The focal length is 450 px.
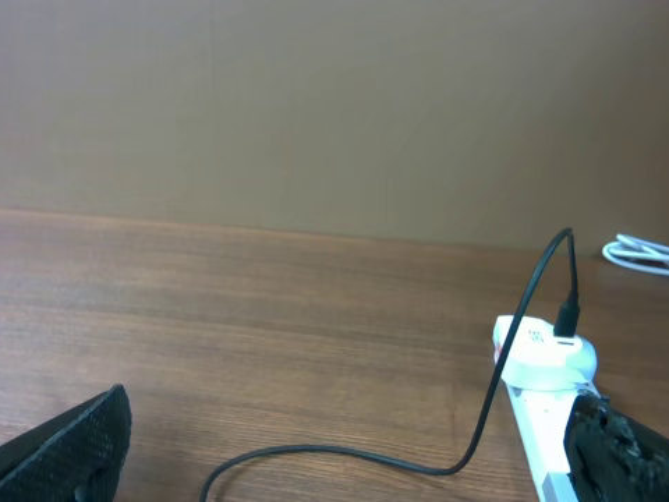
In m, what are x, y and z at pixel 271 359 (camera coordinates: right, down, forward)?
(-0.055, 0.094, 0.395)

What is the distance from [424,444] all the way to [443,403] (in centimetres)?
4.5

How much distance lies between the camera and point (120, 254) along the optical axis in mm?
564

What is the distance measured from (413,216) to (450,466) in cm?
37.4

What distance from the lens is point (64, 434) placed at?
0.246ft

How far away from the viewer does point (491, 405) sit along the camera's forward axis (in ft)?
1.130

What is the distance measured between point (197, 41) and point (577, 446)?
1.928 feet

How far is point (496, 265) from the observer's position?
575mm

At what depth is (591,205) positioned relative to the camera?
586 millimetres

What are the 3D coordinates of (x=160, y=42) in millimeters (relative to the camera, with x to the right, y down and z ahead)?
(-211, -254, 555)

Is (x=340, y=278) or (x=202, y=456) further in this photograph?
(x=340, y=278)

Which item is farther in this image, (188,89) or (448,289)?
(188,89)

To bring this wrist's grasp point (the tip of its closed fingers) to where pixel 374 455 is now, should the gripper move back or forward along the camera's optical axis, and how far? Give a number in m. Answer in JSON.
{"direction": "forward", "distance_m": 0.212}

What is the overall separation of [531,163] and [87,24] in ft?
1.899

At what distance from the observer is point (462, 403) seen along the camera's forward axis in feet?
1.159

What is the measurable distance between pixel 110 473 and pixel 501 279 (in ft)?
1.686

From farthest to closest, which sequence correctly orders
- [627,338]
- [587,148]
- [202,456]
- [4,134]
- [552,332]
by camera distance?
[4,134], [587,148], [627,338], [552,332], [202,456]

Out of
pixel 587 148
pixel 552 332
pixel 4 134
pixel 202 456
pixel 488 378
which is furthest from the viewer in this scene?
pixel 4 134

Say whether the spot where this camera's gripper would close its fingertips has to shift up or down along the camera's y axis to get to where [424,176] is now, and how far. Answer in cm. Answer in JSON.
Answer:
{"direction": "up", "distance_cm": 13.3}

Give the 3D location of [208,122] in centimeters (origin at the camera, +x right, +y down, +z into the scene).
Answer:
(-16.3, -16.8, 59.2)

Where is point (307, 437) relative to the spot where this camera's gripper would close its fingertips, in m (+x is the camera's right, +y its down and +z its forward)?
(-0.022, 0.097, 0.225)

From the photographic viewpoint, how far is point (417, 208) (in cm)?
61.4

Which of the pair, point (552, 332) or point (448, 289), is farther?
point (448, 289)

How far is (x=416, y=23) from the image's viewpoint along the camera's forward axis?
0.515 meters

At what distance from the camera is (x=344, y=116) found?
0.570 meters

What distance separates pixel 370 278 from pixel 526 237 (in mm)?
244

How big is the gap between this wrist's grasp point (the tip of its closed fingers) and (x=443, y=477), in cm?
23.9
